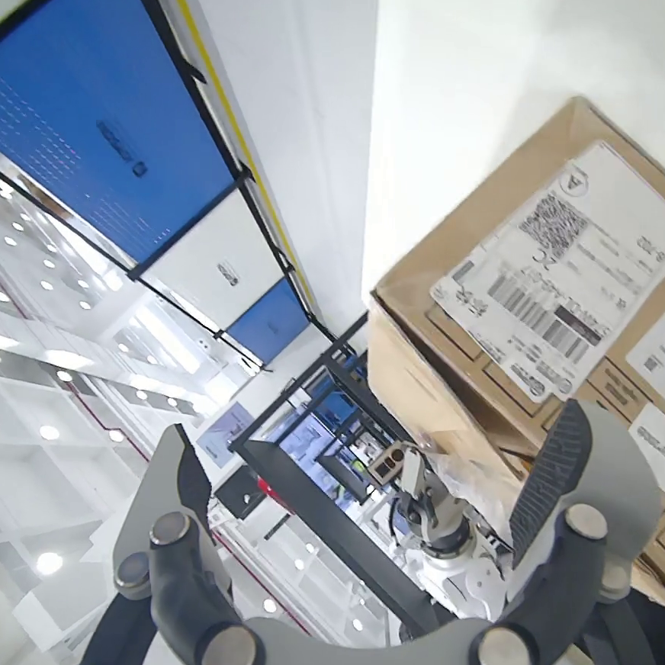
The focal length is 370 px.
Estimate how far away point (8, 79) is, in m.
1.273
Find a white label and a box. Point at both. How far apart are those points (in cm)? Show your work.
White label: pixel (545, 294), depth ~ 18.7 cm
Box: pixel (579, 274), depth ~ 18.7 cm
Offset across the image ~ 2.1 cm
Depth offset = 18.7 - 18.7 = 0.0 cm
Distance = sqrt(offset across the image**2 + depth offset**2) = sqrt(2.1**2 + 0.0**2) = 2.1 cm
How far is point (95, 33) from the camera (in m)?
1.373
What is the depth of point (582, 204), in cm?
18.7
